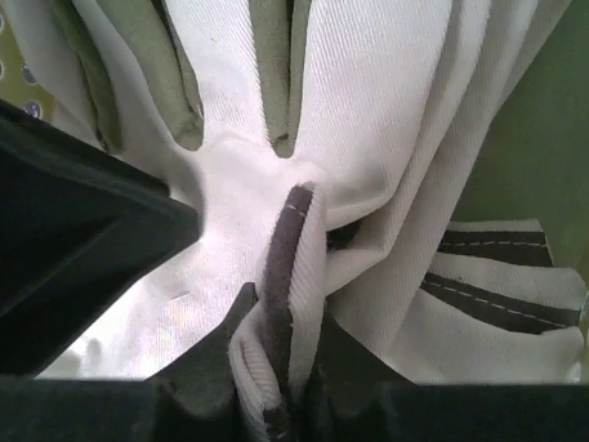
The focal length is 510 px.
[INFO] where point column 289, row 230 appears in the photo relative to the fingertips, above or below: above
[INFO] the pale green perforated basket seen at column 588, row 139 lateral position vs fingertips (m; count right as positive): 0.09
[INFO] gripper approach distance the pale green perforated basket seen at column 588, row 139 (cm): 3
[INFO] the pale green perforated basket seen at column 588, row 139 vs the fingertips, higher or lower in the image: higher
